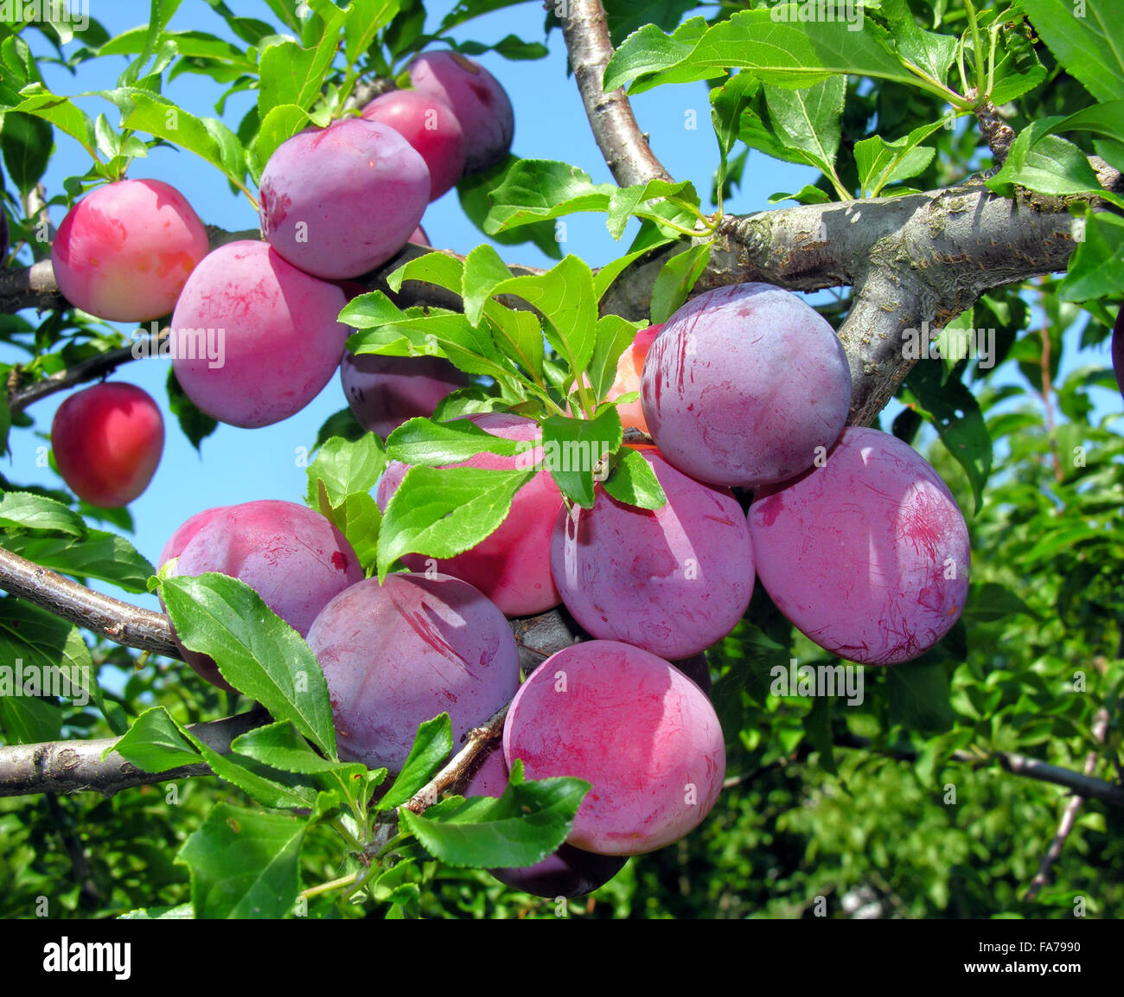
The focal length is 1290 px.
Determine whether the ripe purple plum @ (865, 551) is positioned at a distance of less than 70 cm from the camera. Yes
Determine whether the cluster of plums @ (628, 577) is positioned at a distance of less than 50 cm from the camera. Yes
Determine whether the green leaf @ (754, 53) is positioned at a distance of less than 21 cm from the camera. No
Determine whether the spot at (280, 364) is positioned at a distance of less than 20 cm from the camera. No
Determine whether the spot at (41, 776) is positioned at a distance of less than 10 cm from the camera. No
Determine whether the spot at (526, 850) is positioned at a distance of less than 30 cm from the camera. Yes
